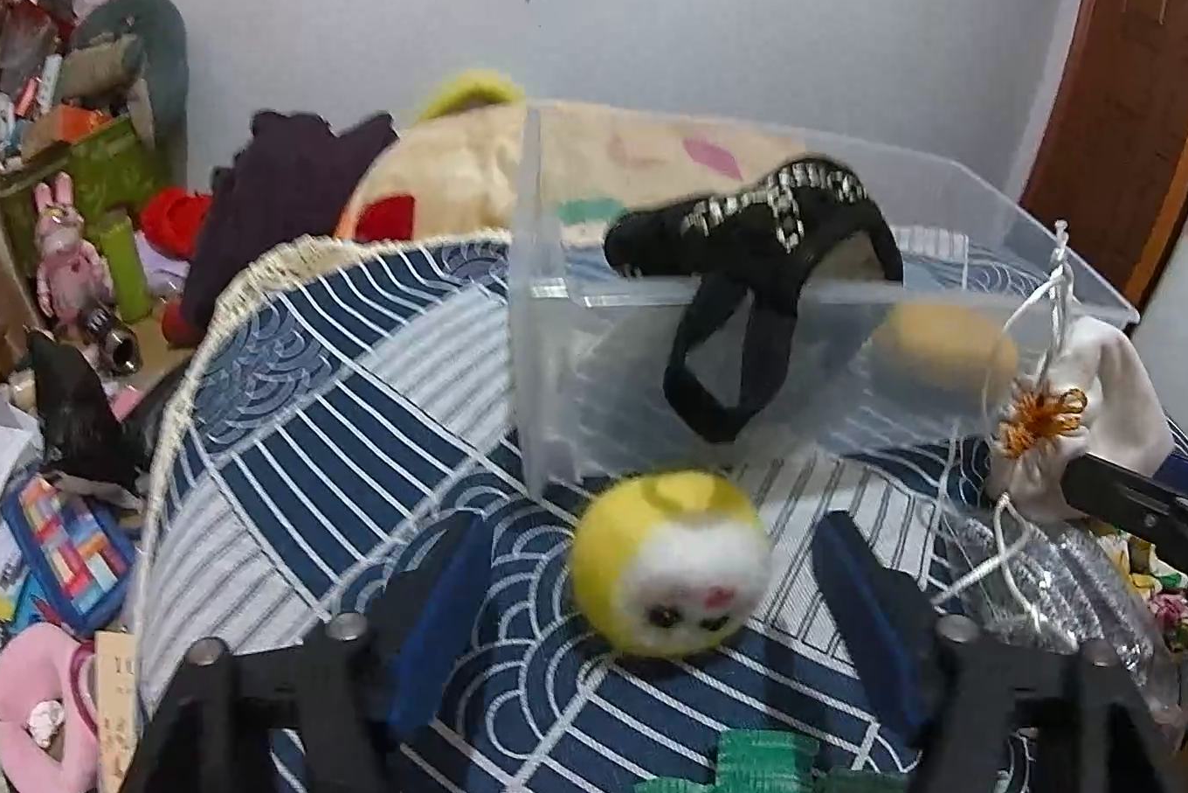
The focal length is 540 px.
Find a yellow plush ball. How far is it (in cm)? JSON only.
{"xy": [672, 566], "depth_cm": 10.7}
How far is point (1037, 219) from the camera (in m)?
1.749
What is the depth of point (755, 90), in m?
1.425
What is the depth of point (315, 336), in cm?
20.2
